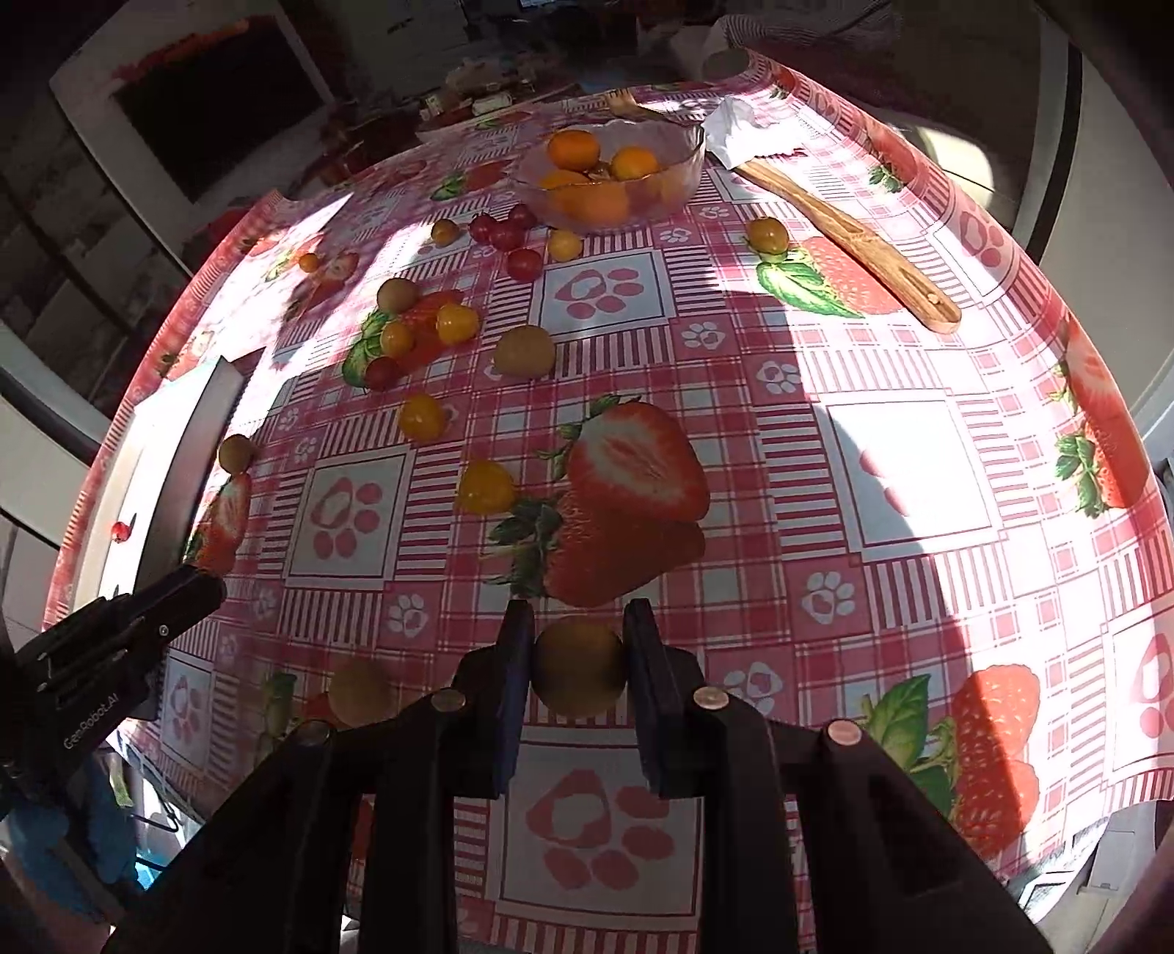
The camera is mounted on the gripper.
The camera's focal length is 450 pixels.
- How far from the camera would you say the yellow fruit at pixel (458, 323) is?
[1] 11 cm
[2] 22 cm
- [2] 22 cm
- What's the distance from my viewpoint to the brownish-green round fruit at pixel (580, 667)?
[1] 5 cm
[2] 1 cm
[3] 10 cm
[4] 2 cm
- [3] 10 cm
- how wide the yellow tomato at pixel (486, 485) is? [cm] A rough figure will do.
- 2 cm
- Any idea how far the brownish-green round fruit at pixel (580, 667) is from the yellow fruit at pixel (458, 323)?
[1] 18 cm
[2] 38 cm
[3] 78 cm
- [1] 18 cm
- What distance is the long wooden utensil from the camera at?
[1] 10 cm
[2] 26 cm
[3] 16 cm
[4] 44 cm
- [3] 16 cm
